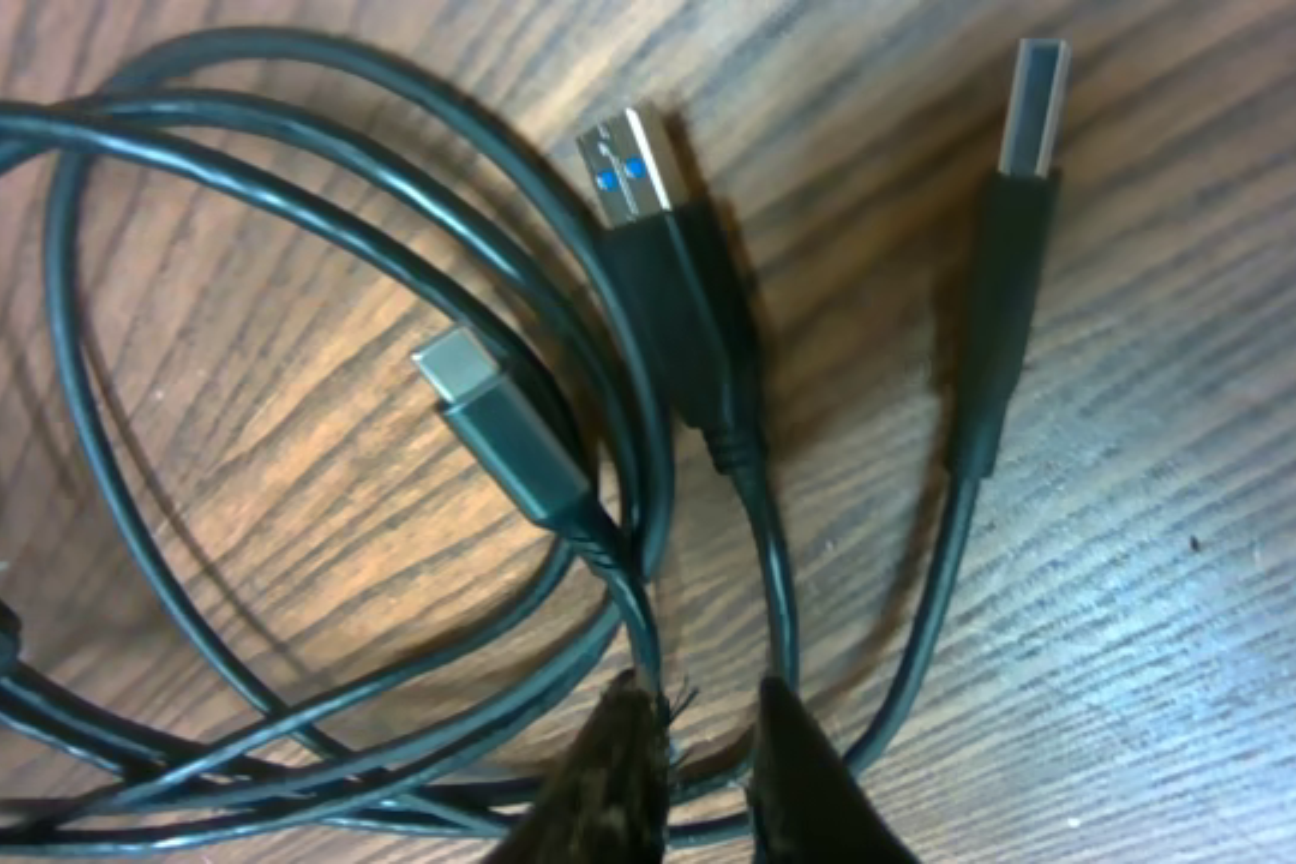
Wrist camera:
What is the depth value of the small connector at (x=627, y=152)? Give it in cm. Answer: Close to 9.7 centimeters.
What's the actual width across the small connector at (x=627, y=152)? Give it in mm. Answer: Roughly 11 millimeters.
